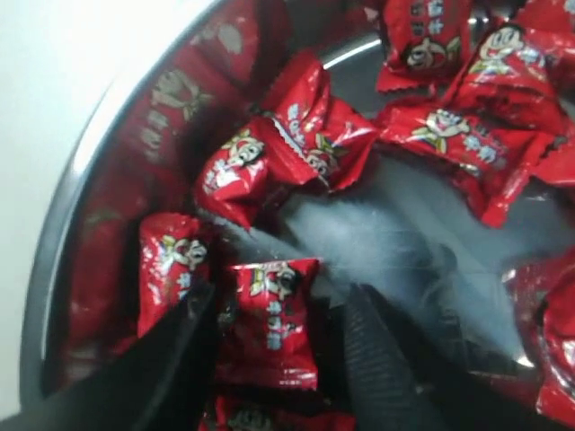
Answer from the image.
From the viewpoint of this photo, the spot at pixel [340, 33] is 0.14 m away.
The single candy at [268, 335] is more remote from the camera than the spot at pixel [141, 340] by 0.03 m.
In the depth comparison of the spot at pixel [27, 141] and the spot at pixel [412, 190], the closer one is the spot at pixel [412, 190].
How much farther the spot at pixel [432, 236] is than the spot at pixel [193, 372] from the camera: 0.04 m.
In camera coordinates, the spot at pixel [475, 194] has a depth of 0.12 m.
